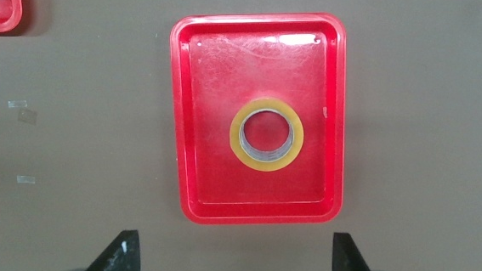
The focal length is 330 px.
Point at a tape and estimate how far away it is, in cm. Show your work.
Location: (265, 161)
Opposite edges: (240, 109), (292, 160)
Apparent size = √((292 - 240)² + (160 - 109)²) = 73 px
True size ≈ 11.2 cm
Depth = focal length · true size / apparent size = 330 · 11.2 / 73 = 50.6 cm
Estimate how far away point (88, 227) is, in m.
0.581
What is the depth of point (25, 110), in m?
0.547
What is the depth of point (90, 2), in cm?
51.7
